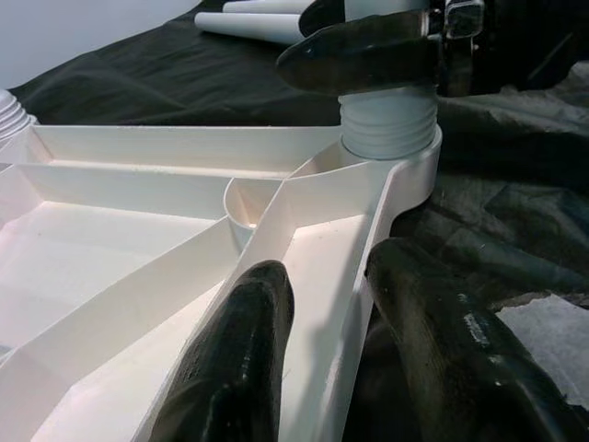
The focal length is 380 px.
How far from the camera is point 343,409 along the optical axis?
118 millimetres

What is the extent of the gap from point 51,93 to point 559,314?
49.7 centimetres

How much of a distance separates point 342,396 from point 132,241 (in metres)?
0.154

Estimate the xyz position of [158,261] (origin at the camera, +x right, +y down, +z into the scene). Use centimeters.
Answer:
(-6.2, 1.8, 16.7)

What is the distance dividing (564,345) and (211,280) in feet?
0.491

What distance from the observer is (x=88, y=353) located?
0.157 metres

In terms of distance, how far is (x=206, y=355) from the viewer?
0.063m

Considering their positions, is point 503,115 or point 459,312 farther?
point 503,115

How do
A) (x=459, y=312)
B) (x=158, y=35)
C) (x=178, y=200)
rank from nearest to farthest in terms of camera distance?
(x=459, y=312) → (x=178, y=200) → (x=158, y=35)

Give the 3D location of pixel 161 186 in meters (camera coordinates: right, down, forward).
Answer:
(-0.080, -0.021, 0.220)

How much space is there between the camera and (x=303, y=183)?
187 millimetres

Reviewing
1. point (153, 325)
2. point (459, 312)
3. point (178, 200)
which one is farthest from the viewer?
point (178, 200)

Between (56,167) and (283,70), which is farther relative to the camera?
(56,167)

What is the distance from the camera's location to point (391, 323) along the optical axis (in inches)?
3.42

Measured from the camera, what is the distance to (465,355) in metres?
0.059

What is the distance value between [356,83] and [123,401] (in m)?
0.157

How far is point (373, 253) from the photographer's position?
3.82 inches

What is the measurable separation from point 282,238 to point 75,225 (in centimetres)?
14.5

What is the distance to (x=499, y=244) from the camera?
174mm

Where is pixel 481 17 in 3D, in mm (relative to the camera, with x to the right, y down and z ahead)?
(64, -70, 127)

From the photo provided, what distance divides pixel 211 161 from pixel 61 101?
25.9 centimetres

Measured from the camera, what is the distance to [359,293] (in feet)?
0.424

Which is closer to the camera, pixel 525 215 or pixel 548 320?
pixel 548 320
